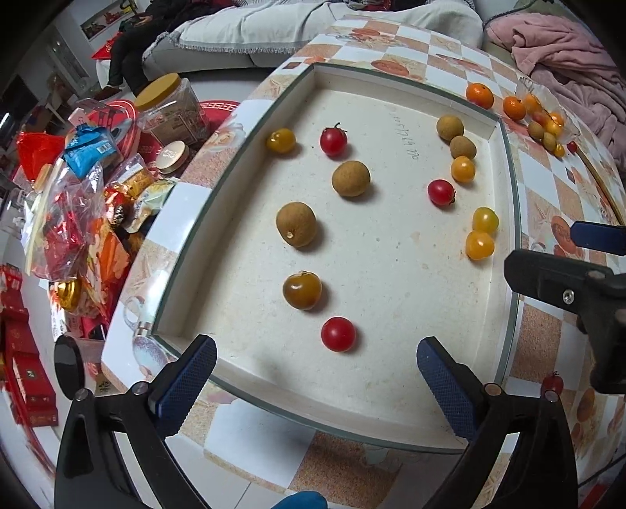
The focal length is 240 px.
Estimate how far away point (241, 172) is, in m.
0.164
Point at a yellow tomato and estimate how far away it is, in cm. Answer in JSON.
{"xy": [479, 245], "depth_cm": 13.8}
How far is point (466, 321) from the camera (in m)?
0.141
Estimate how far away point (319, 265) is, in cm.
15.8
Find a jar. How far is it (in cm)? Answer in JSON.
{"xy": [172, 109], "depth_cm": 32.8}
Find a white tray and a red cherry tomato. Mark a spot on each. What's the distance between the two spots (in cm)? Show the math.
White tray: pixel (391, 425), depth: about 12.5 cm
Red cherry tomato: pixel (337, 334), depth: about 12.8 cm
Difference in the image plane: about 7.4 cm
Depth difference = 12.8 - 12.5 = 0.3 cm
Distance = sqrt(difference in the image plane^2 + depth difference^2) = sqrt(7.4^2 + 0.3^2) = 7.4 cm
